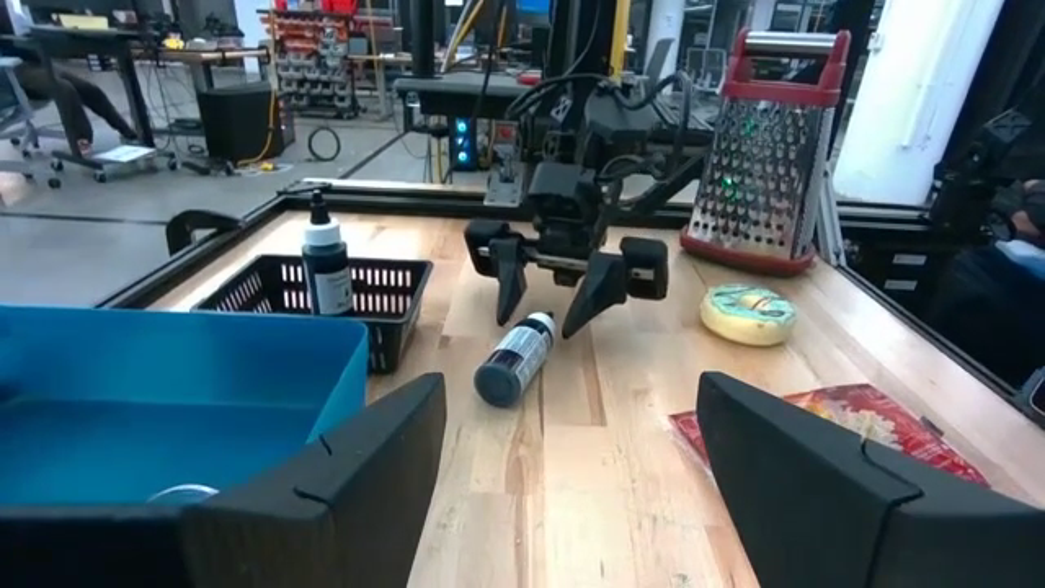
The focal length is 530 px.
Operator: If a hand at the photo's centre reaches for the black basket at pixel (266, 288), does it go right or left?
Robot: left
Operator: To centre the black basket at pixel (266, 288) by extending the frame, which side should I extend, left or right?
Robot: left
